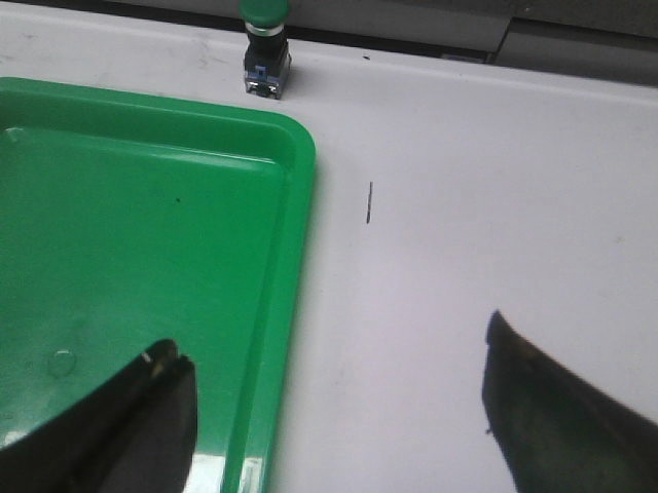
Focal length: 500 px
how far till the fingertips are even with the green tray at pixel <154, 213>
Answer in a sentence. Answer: Looking down the gripper's axis, the fingertips are behind the green tray at pixel <154, 213> by 24.2 centimetres.
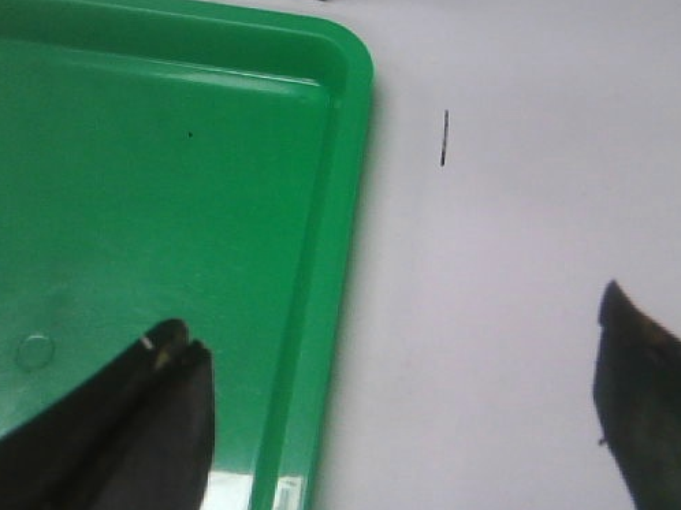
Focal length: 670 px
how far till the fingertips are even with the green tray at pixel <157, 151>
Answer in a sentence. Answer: Looking down the gripper's axis, the fingertips are behind the green tray at pixel <157, 151> by 24.2 centimetres.
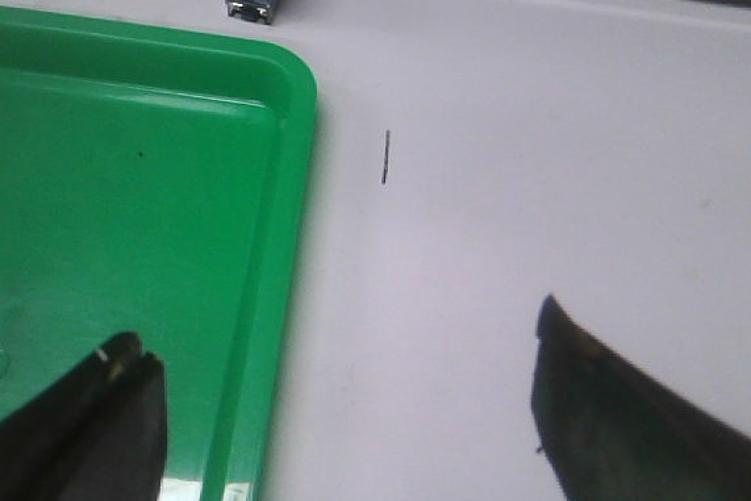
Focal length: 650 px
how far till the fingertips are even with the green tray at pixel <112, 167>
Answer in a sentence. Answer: Looking down the gripper's axis, the fingertips are behind the green tray at pixel <112, 167> by 24.3 centimetres.
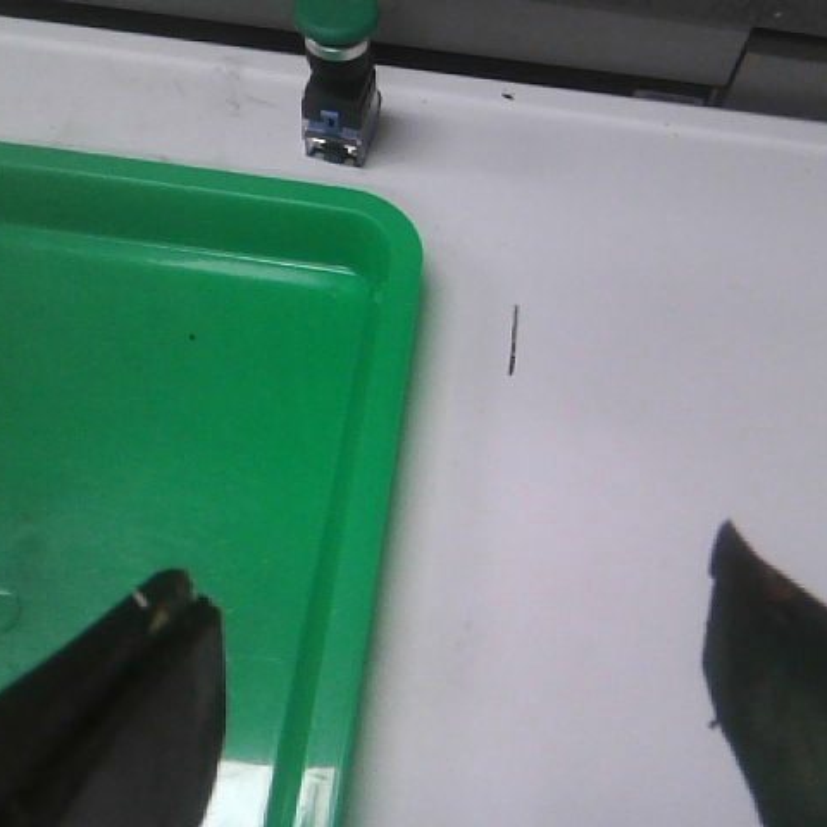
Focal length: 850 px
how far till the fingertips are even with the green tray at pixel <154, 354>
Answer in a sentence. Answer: Looking down the gripper's axis, the fingertips are behind the green tray at pixel <154, 354> by 24.3 centimetres.
